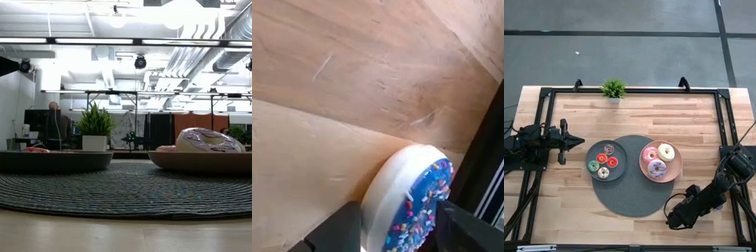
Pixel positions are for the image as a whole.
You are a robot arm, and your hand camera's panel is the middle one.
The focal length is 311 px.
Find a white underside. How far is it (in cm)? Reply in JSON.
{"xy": [376, 208], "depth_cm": 10.8}
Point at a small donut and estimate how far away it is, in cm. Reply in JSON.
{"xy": [407, 191], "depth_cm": 10.9}
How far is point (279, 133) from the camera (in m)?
0.085
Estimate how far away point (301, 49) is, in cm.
7.9
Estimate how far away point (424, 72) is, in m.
0.124
